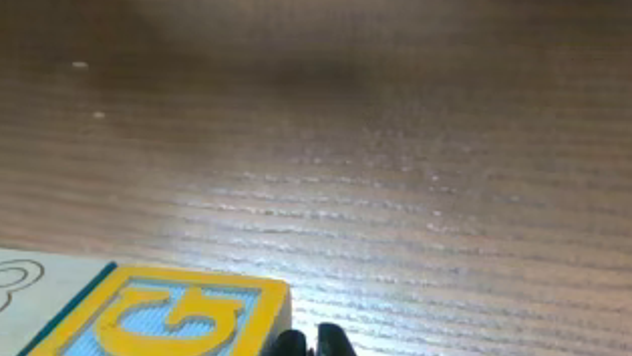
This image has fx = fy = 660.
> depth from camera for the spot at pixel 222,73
The spot at pixel 222,73 sits about 19.9 cm away.
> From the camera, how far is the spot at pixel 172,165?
Approximately 20.3 cm.
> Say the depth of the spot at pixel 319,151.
I'd say 19.5 cm.
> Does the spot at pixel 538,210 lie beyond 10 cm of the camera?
Yes
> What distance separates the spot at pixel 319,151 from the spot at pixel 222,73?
They're about 3.9 cm apart.
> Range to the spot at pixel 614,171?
Around 18.1 cm.
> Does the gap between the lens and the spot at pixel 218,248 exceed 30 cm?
No
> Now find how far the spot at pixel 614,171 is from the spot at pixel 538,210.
Just about 2.3 cm.
